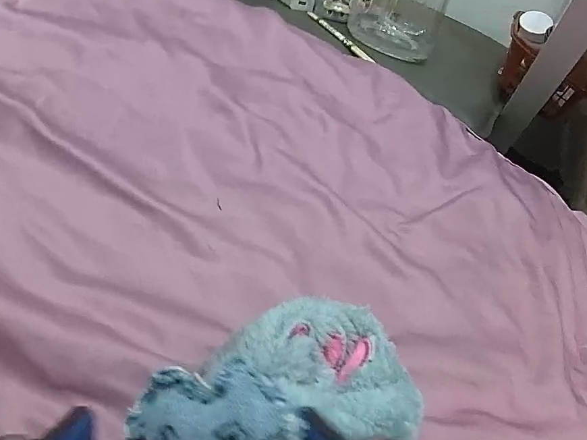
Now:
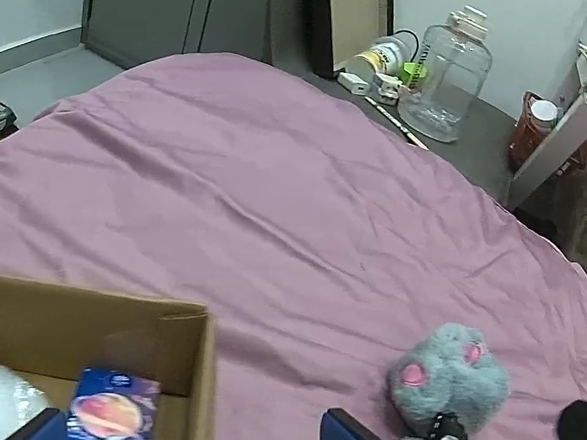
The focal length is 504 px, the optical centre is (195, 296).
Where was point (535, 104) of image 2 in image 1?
[524, 16]
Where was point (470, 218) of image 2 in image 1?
[419, 142]
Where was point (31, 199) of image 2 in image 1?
out of view
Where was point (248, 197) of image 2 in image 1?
[70, 119]
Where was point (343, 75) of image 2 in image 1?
out of view
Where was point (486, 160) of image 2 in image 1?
[465, 88]
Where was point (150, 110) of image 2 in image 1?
out of view
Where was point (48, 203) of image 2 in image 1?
out of view
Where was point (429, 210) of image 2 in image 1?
[355, 131]
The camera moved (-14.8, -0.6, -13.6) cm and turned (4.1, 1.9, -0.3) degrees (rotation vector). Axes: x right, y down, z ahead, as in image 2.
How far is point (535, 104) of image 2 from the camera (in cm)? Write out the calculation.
Match in image 1: (524, 16)
Lens distortion: too large to triangulate
Depth by eye ≈ 62.6 cm
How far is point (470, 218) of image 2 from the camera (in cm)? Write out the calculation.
Match in image 1: (419, 142)
Lens distortion: too large to triangulate
Depth by eye ≈ 51.0 cm
